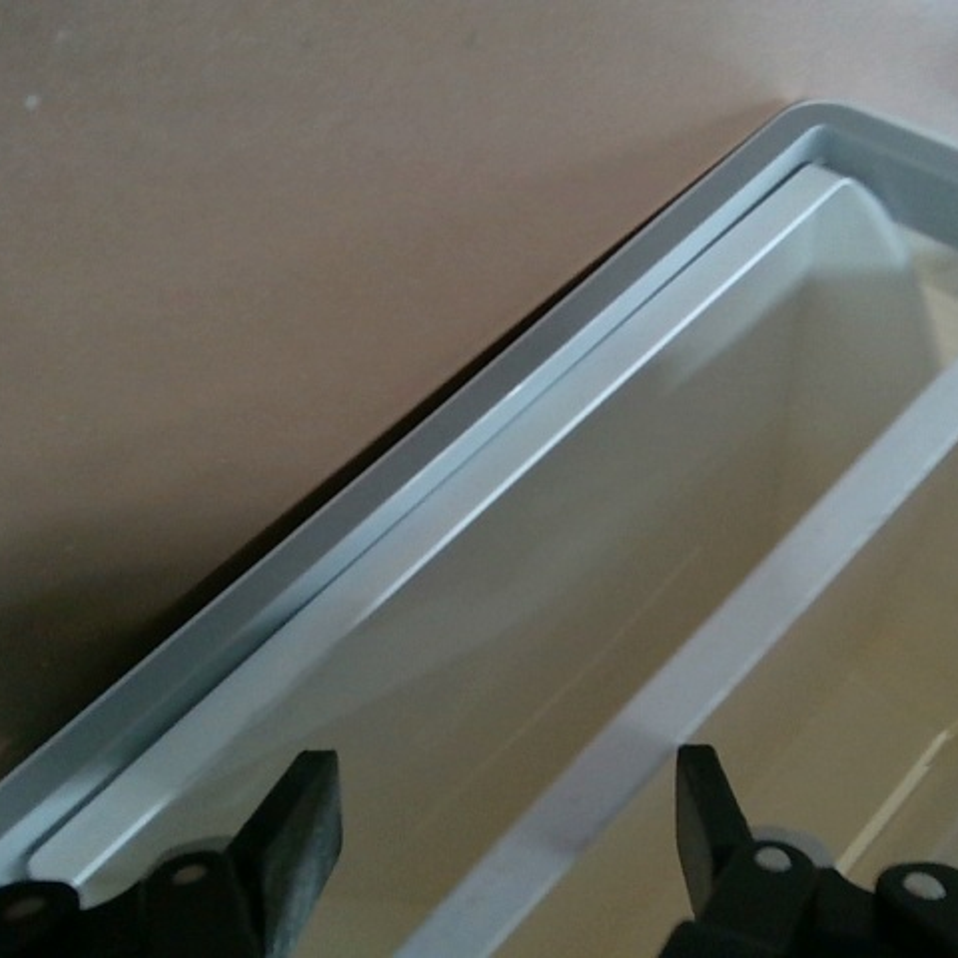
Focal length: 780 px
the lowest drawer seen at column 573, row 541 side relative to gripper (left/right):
Right
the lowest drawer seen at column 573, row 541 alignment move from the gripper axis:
1.4 cm right, 4.3 cm up
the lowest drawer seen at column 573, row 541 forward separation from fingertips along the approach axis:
5.2 cm
